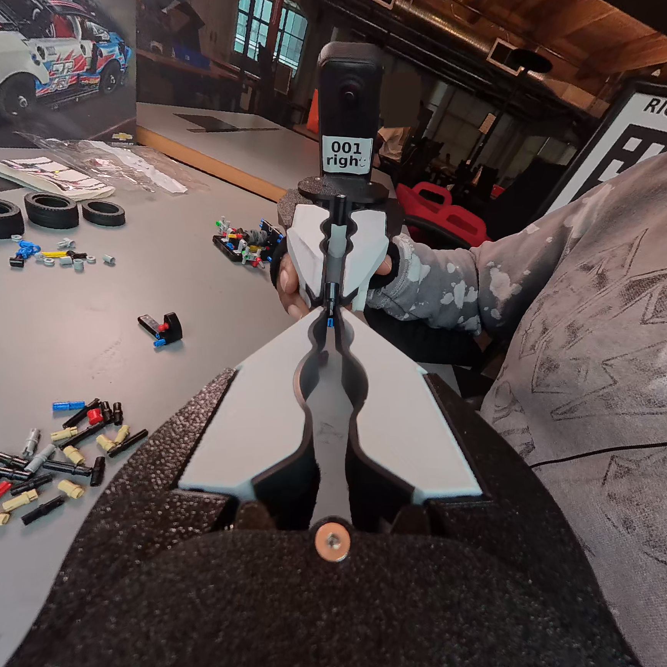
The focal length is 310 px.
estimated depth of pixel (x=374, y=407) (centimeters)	8
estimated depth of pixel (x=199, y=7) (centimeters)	354
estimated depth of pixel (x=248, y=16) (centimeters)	412
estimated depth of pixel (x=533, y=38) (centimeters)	478
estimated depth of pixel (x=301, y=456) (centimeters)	7
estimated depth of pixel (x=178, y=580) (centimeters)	5
